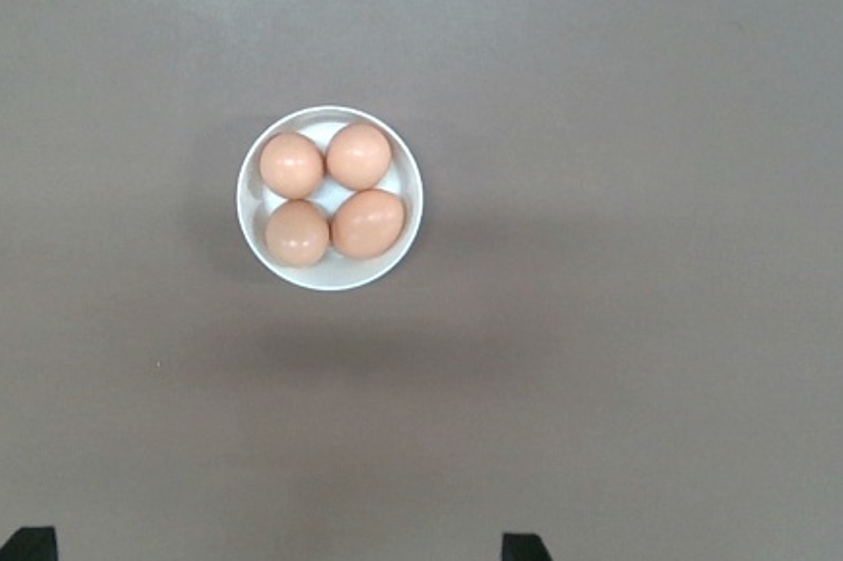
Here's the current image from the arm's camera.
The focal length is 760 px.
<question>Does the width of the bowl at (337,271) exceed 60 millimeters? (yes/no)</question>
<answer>yes</answer>
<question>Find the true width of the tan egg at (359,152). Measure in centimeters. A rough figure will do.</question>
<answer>Measured across, the tan egg at (359,152) comes to 4 centimeters.</answer>
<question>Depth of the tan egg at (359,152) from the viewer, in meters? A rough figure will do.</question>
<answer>The tan egg at (359,152) appears at a camera distance of 0.47 meters.</answer>
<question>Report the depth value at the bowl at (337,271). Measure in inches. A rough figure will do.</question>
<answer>The distance from the camera to the bowl at (337,271) is 20 inches.</answer>
